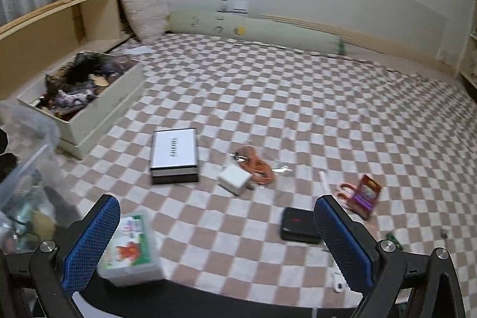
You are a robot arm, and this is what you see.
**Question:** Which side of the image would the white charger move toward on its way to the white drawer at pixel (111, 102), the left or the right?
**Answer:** Left

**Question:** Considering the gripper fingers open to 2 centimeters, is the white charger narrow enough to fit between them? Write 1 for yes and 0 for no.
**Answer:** 0

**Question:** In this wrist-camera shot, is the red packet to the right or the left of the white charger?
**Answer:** Right

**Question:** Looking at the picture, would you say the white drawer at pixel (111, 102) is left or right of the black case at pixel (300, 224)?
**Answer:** Left

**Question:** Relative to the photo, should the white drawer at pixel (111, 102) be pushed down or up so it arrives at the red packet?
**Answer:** Down

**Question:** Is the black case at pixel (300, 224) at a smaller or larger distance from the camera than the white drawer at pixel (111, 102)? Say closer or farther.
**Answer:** Closer

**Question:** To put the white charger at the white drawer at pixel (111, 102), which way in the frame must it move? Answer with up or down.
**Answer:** Up

